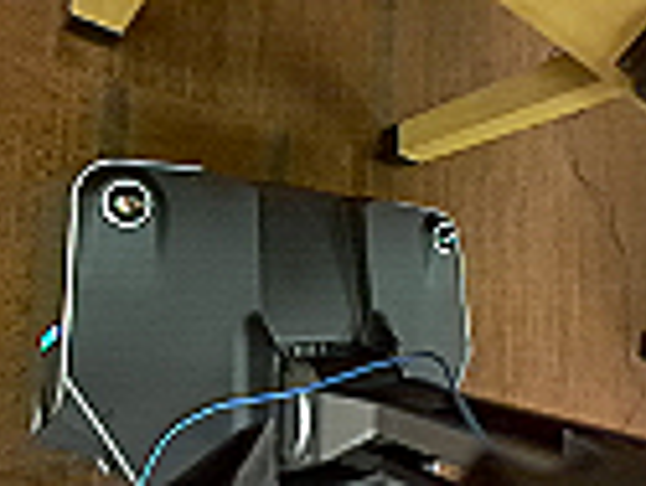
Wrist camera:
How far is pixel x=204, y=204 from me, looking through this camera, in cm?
Approximately 61.0 cm
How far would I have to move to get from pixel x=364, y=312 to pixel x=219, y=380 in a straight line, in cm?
Approximately 25.6 cm
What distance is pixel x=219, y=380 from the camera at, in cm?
Approximately 57.8 cm
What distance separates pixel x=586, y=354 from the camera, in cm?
Approximately 164.9 cm
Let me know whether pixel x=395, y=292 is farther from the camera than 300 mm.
Yes
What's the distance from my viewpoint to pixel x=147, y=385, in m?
Approximately 0.533 m
